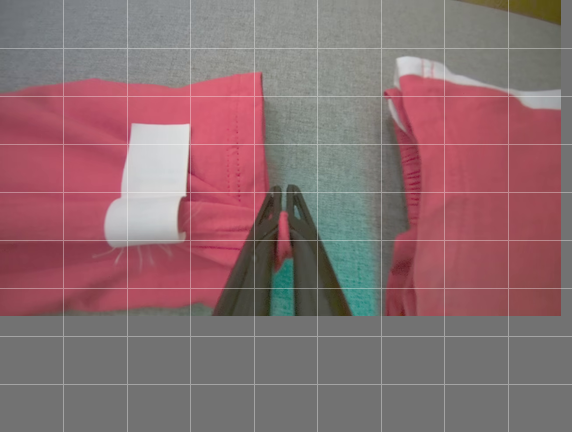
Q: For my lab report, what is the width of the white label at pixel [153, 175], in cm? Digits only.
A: 2.7
